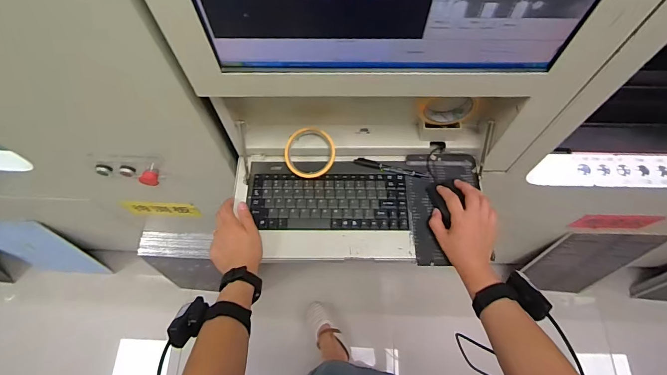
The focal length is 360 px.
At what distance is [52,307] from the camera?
4.561 ft

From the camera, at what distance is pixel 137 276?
155.4 cm

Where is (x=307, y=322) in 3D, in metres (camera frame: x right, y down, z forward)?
(-0.094, 0.486, 1.303)

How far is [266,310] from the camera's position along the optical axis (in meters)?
1.274

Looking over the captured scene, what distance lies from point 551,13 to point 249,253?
1.612 ft

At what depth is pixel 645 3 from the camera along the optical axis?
1.188 feet

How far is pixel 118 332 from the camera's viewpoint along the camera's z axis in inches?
59.83

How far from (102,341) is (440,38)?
1712 millimetres

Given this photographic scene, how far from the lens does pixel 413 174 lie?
652 mm

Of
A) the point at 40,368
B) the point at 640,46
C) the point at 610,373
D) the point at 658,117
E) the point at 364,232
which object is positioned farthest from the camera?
the point at 40,368

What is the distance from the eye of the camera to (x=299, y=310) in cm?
130.3

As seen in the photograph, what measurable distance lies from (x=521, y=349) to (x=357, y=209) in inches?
12.25

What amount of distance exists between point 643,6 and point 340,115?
48.3 centimetres

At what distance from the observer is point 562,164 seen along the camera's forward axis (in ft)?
2.489

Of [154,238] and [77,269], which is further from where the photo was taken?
[77,269]

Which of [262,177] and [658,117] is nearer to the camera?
[262,177]

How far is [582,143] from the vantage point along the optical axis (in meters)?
0.945

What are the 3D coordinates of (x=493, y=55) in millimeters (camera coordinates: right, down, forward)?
(191, -158, 433)

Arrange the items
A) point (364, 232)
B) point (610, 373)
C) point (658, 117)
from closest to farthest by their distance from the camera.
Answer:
point (364, 232)
point (658, 117)
point (610, 373)

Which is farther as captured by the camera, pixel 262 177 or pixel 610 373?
pixel 610 373

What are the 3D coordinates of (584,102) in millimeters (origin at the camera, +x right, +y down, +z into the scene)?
(340, -114, 491)

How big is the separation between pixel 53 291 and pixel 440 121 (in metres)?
1.566

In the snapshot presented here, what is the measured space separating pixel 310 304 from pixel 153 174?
801 mm
